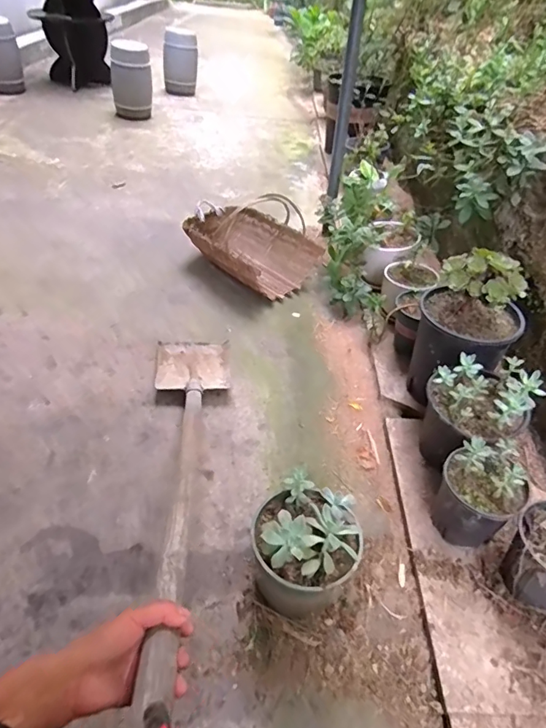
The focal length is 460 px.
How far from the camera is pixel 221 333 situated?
1.484 metres

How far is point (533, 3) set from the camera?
1925mm

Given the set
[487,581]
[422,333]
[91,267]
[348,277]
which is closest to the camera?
[487,581]

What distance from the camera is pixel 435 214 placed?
1.639 metres

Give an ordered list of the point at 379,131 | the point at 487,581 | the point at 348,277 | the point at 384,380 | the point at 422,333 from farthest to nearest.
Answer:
the point at 379,131, the point at 348,277, the point at 384,380, the point at 422,333, the point at 487,581

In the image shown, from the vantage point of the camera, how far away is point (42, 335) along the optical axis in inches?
55.67

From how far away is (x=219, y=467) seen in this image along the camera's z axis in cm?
110.0

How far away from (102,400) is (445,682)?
38.24 inches

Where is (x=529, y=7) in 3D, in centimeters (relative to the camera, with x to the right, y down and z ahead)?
(109.7, -152.1, 196.6)

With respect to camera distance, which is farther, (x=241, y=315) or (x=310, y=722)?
(x=241, y=315)

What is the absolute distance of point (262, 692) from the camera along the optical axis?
76.6 cm

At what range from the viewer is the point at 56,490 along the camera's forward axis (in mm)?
1036

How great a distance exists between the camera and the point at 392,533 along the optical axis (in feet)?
3.358

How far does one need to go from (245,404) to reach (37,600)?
630 millimetres

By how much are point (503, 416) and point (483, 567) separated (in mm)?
306

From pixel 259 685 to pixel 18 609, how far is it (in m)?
0.441

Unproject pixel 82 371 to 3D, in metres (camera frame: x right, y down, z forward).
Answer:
(-0.541, 0.022, 1.306)

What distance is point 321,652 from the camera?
0.811 meters

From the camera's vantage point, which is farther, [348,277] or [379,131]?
[379,131]

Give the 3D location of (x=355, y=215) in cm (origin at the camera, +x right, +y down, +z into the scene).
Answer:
(30.5, -54.9, 169.9)

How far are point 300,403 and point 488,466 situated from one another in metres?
0.519

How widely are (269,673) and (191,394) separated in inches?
22.41

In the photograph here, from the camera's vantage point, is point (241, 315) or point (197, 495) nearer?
point (197, 495)
